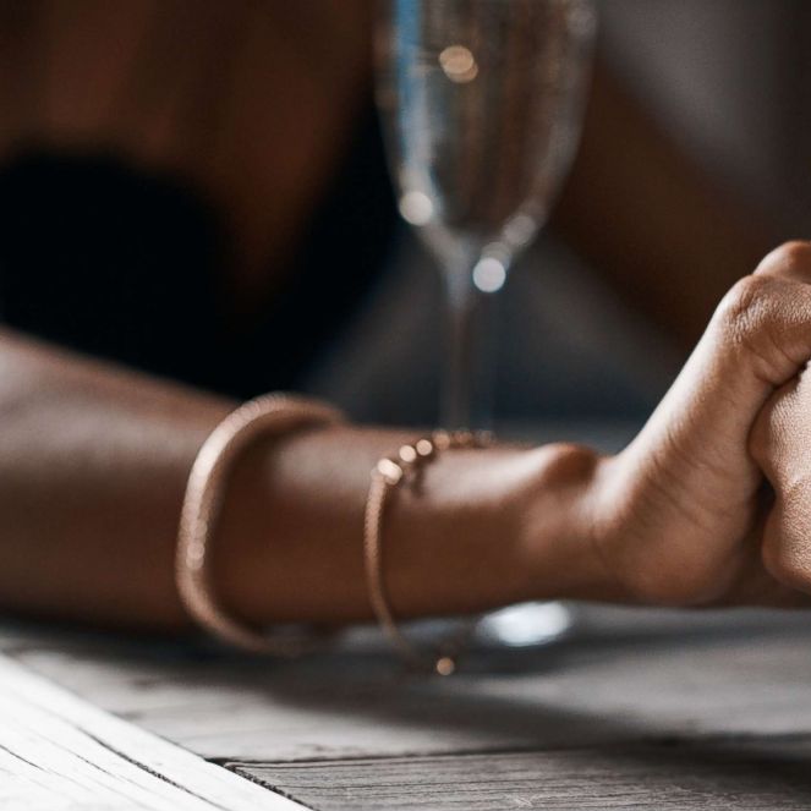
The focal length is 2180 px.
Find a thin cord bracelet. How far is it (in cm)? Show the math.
Position in the image: (208, 518)
Edges: (218, 637), (252, 400)
Size in the image = sqrt((252 - 218)^2 + (637 - 400)^2) = 239 px
True size ≈ 6.6 cm
Distance from the camera = focal length * true size / size in the image = 2180 * 6.6 / 239 = 60.2 cm
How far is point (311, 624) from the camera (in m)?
0.61
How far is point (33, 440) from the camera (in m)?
0.63
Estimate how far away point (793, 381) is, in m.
0.50
